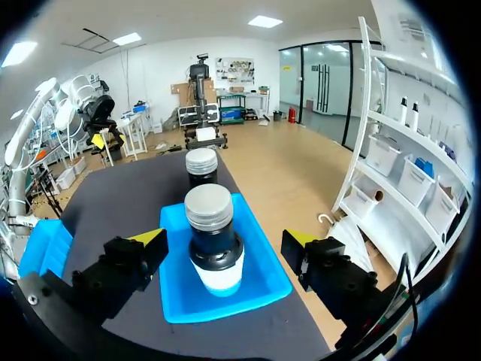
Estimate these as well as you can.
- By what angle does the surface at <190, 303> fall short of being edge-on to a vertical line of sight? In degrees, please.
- around 88 deg
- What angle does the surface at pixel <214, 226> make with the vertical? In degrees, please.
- around 5 deg
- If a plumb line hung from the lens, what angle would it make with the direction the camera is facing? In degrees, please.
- around 56 deg
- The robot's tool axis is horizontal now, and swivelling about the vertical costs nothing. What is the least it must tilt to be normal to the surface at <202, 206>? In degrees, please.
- around 85 deg
